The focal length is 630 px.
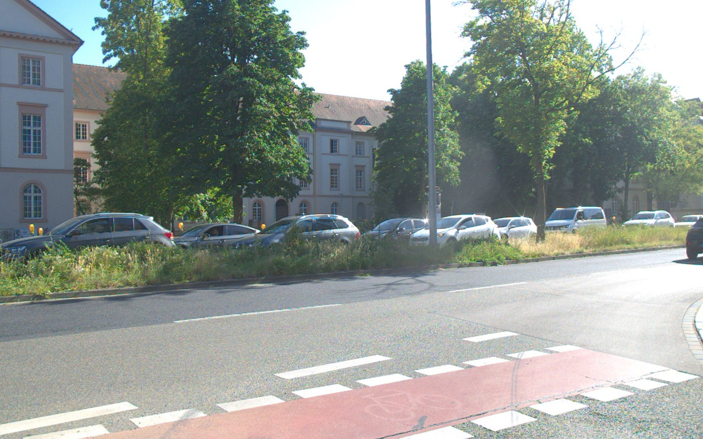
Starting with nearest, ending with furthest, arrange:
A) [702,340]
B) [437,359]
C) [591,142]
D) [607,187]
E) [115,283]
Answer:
1. [437,359]
2. [702,340]
3. [115,283]
4. [591,142]
5. [607,187]

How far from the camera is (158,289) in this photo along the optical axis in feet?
42.6

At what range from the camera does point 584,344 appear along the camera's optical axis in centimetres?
799

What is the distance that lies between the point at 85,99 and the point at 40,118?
92.3 ft

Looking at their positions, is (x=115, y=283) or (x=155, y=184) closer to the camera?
(x=115, y=283)

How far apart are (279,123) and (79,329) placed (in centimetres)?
3078

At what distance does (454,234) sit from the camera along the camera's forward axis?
23603 millimetres

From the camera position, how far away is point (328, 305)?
11.1 m

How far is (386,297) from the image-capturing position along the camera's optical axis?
12.4m

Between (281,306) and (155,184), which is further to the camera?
(155,184)

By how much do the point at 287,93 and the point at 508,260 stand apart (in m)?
21.2

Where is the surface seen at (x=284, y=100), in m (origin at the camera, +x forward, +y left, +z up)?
(39.61, 4.21, 7.08)

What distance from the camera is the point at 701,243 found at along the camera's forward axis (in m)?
21.6

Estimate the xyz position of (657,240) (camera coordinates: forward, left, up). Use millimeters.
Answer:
(28632, -13912, -932)

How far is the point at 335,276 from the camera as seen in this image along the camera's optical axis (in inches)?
630

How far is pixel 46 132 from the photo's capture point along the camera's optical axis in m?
39.8

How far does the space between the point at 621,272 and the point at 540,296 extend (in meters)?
6.06

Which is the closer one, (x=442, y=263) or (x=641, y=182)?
(x=442, y=263)

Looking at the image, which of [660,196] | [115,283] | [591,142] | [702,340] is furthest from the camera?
[660,196]

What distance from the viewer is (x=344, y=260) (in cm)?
1675

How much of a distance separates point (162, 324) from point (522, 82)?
716 inches

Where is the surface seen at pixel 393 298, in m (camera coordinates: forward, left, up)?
(12.17, -0.80, -1.46)

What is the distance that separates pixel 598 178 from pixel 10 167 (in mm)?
47992
